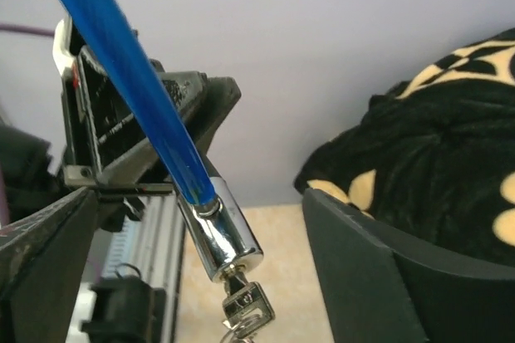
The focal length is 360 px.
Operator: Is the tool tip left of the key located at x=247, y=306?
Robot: yes
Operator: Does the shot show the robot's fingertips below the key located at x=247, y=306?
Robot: No.
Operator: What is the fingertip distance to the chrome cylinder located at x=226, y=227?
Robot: I'd put it at 16 millimetres.
